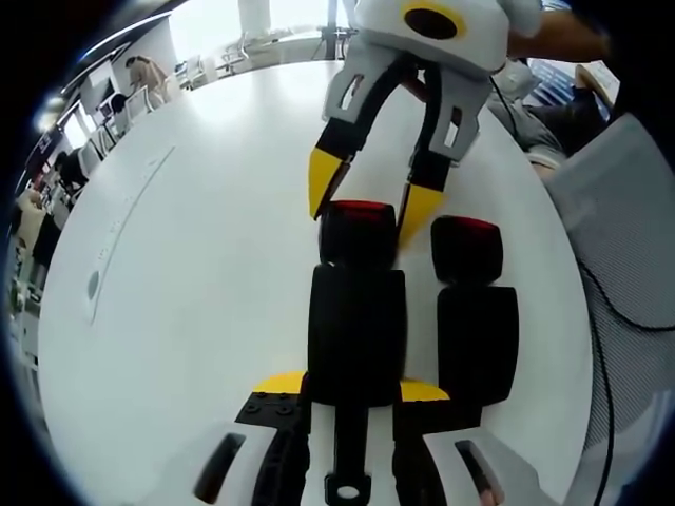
| the surface at (503, 238) z distance from camera | 17.0 centimetres |
| dist the surface at (190, 192) to the surface at (428, 132) | 23.4 centimetres |
| the surface at (428, 132) camera distance | 11.3 centimetres |
| the surface at (268, 288) distance from viewpoint | 14.8 centimetres |
| the surface at (268, 288) / the surface at (295, 173) distance | 11.4 centimetres |
